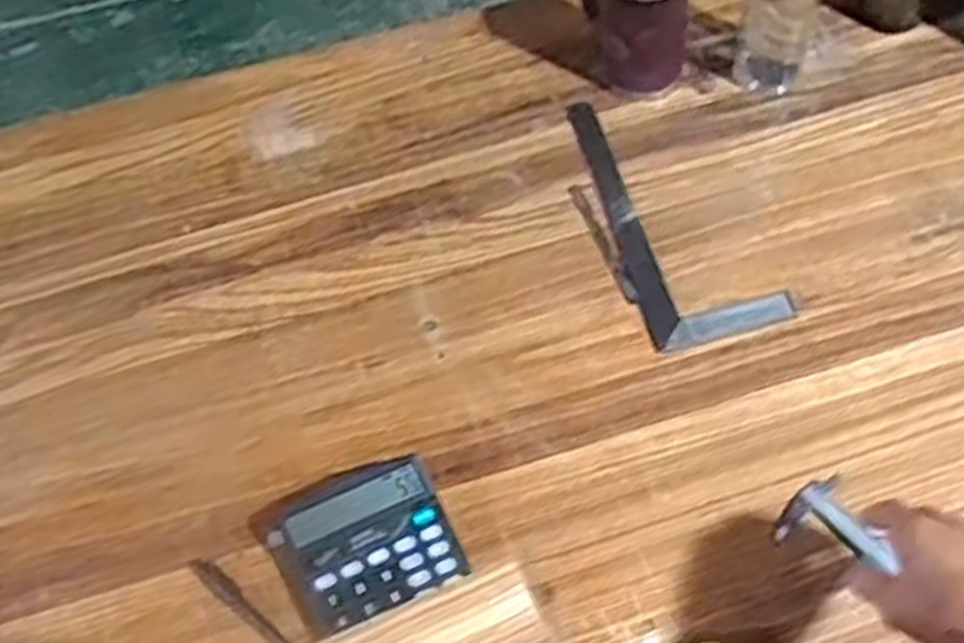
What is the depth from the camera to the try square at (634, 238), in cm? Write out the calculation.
Edge pixels: (568, 108), (791, 319)
True span across the view: about 28.3 cm
Span in pixels = sqrt((791 - 568)^2 + (319 - 108)^2) = 307 px
Focal length: about 1020 px
Distance = focal length * true span / span in pixels = 1020 * 28.3 / 307 = 94.0 cm
